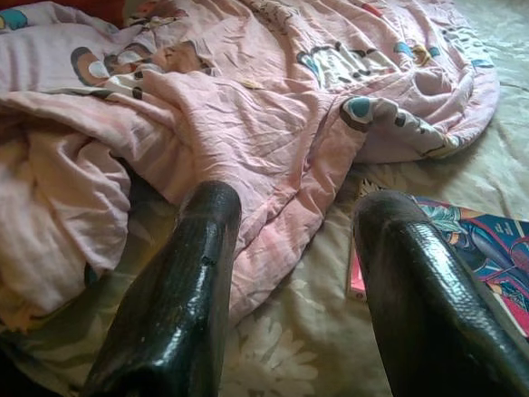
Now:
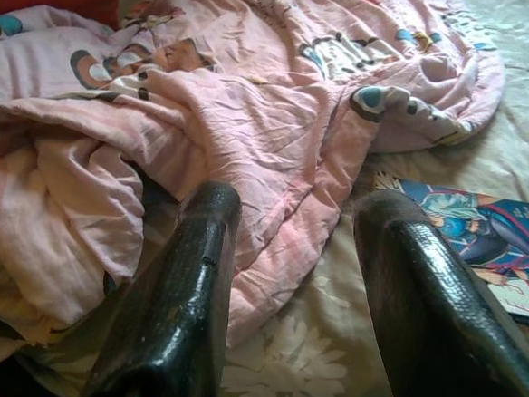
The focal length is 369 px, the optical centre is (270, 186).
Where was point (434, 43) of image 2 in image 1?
[432, 57]
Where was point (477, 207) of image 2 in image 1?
[459, 220]
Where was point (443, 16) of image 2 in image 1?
[443, 31]
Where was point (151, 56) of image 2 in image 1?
[151, 56]
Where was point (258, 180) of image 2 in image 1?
[243, 183]
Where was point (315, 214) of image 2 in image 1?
[298, 218]
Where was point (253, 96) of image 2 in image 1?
[245, 100]
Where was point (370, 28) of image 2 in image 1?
[369, 39]
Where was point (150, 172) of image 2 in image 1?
[138, 169]
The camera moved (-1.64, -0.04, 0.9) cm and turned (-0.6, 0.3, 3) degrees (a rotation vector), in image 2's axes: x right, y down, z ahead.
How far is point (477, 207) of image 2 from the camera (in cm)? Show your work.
Same point in image 1: (459, 220)
Lens distortion: small
Without the rotation = (459, 220) rotated by (0.6, -0.3, -3) degrees = (458, 206)
Disparity in x = 458 - 477 = -19 px
Pixels from centre = 458 - 270 = 188 px
Depth = (focal length · move right - pixels from centre · move ahead) / disparity = (369 · (-1.64) - 188 · 0.9) / (-19) = (-605.16 - 169.2) / (-19) = -774.36 / (-19) = 40.8 cm
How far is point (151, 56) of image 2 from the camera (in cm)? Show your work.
Same point in image 1: (151, 56)
Lens distortion: small
Without the rotation = (151, 56) rotated by (0.6, -0.3, -3) degrees = (142, 58)
Disparity in x = 142 - 151 = -9 px, too small to triangulate
Depth by eye ≈ 52.5 cm
